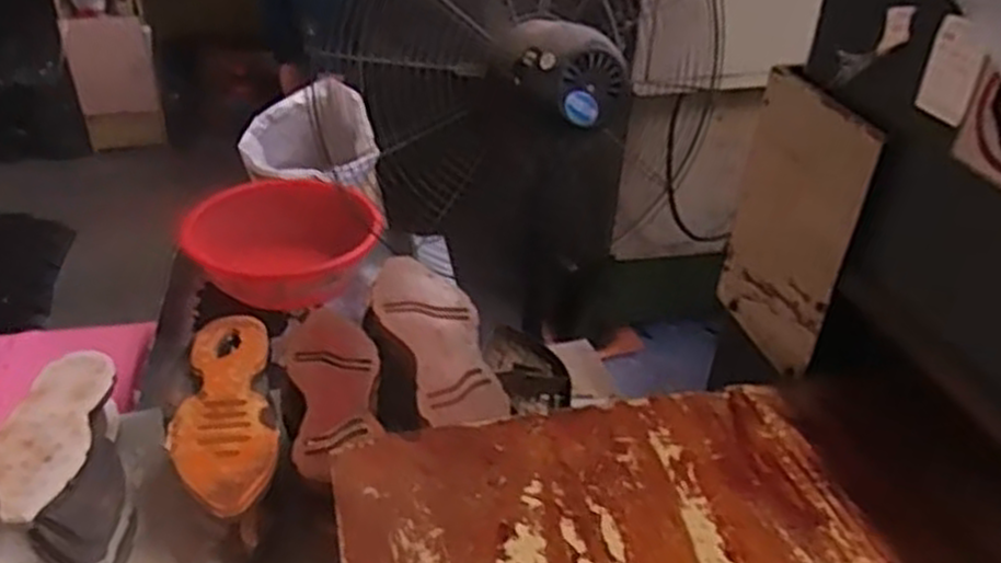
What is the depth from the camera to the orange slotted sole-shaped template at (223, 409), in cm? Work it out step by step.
Edges: (223, 317), (223, 519)
Real size parallel to the image plane ≈ 20.2 cm
Size in pixels = 519 − 317 = 202 px
Focal length ≈ 850 px
Depth = focal length × real size / size in pixels = 850 × 20.2 / 202 = 85.0 cm
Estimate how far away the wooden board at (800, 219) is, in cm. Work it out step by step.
Edges: (830, 97), (749, 340)
Real size parallel to the image plane ≈ 24.4 cm
Size in pixels = √((830 − 749)² + (340 − 97)²) = 256 px
Depth = focal length × real size / size in pixels = 850 × 24.4 / 256 = 81.0 cm
